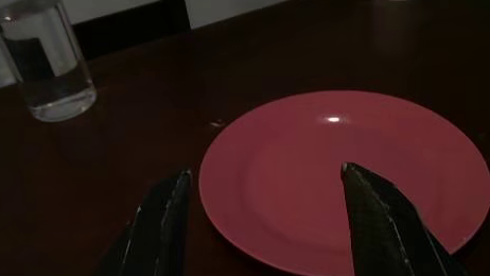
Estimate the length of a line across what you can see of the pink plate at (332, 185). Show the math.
Physical span ≈ 20.2 cm
Endpoints: (210, 219), (474, 146)
Apparent span = √((474 - 210)² + (219 - 146)²) = 274 px
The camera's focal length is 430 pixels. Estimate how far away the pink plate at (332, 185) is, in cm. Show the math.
Distance = focal length × physical span / apparent span = 430 × 20.2 / 274 = 31.7 cm
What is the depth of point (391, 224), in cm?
8.1
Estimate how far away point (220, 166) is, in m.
0.346
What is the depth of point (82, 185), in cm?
38.1
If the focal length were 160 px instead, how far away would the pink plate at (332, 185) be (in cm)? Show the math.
Distance = focal length × physical span / apparent span = 160 × 20.2 / 274 = 11.8 cm
